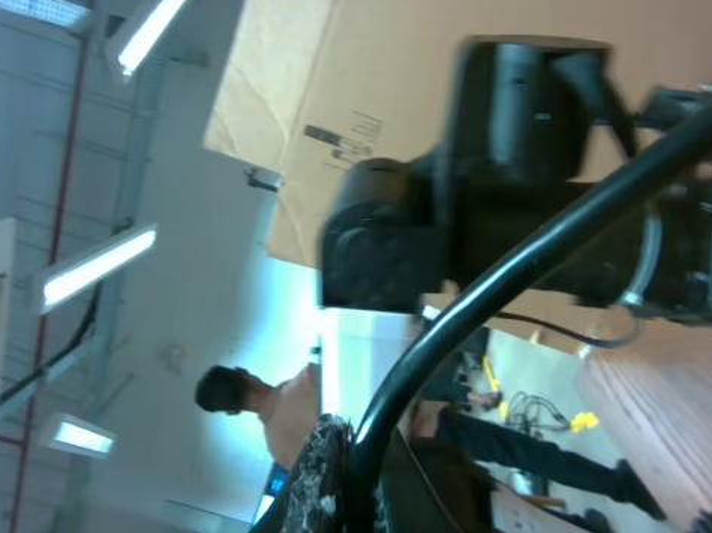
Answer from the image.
The surface at column 60, row 467 sits 4.78 m from the camera.
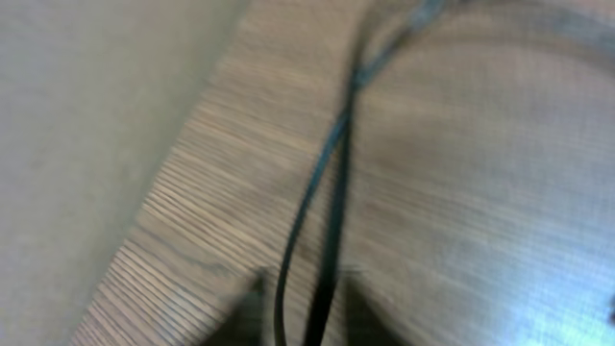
The surface at column 242, row 324 sits 0.06 m from the camera.
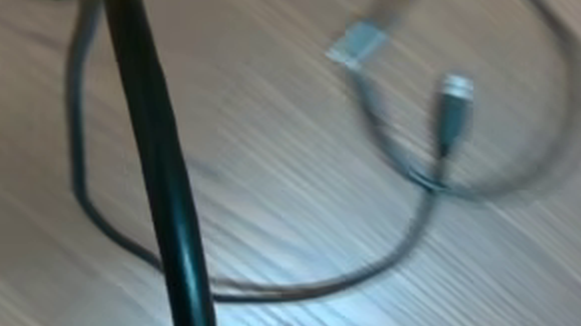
The surface at column 440, row 225 sits 0.39 m from the camera.
